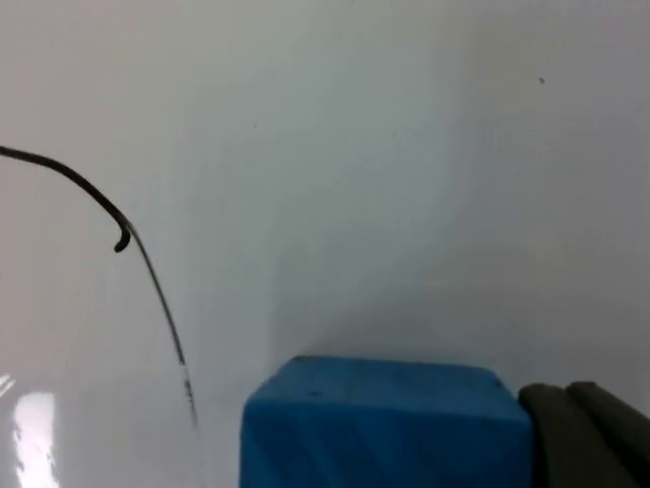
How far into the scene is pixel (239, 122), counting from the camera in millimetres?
Roughly 164 mm.

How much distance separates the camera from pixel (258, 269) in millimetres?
About 163 mm from the camera.

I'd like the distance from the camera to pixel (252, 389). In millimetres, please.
The depth is 163 mm.

